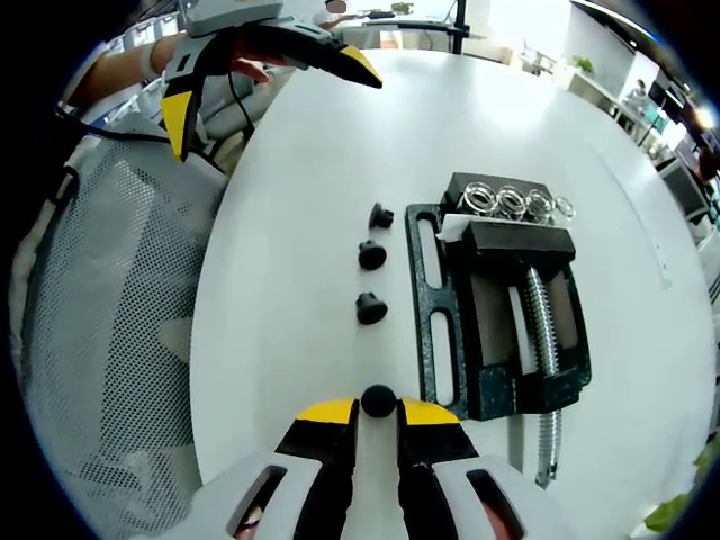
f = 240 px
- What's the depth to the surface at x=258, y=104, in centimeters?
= 95.0
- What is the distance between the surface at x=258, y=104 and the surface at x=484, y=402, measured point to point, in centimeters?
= 155.3
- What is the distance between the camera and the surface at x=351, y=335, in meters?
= 0.145
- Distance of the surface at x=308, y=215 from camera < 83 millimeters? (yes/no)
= no
